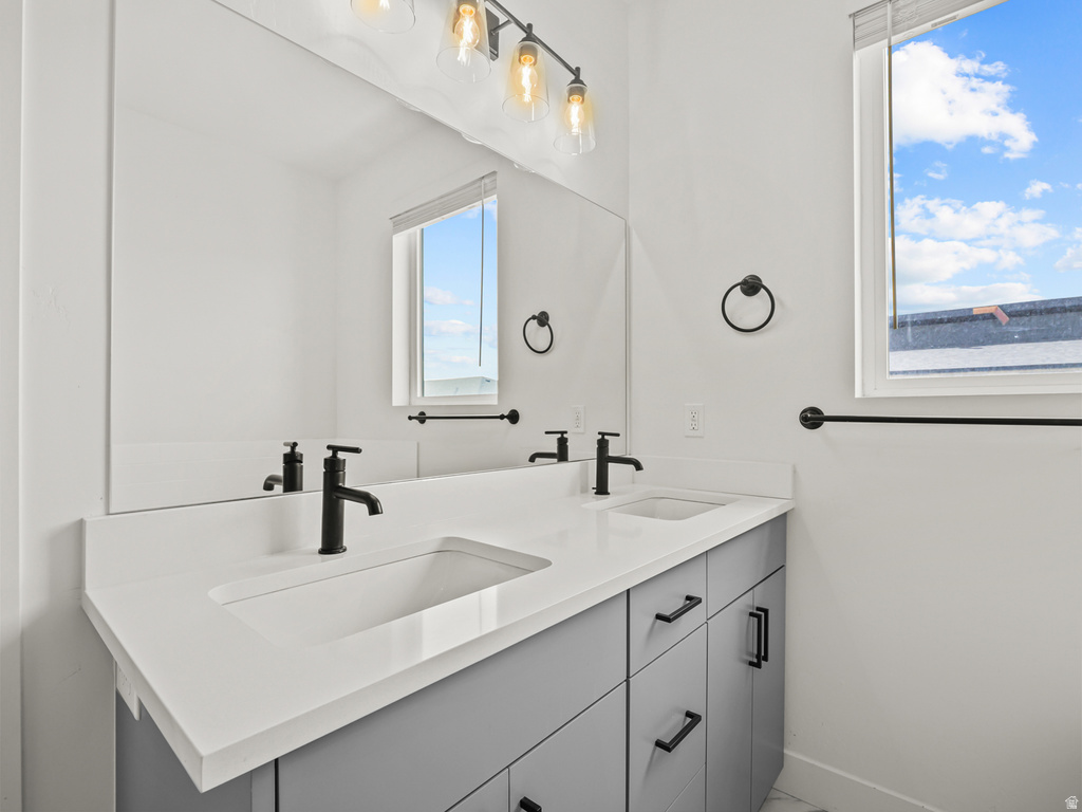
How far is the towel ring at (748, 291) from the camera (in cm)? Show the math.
Opposite edges: (750, 274), (750, 334)
Actual size: about 18.8 cm
Apparent size = 334 - 274 = 60 px
Focal length: about 500 px
Distance = focal length * actual size / apparent size = 500 * 18.8 / 60 = 156.7 cm
